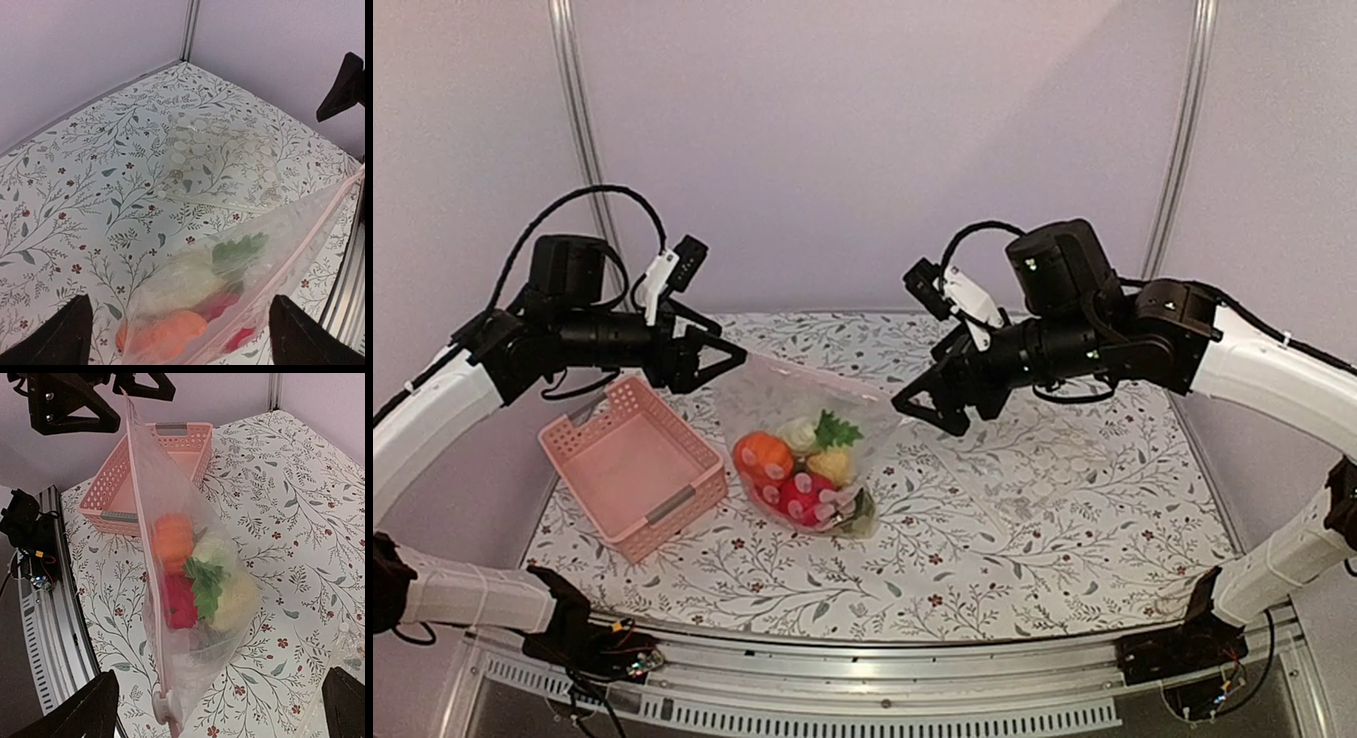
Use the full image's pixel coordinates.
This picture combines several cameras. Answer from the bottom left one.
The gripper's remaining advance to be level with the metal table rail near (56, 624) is 0.247 meters.
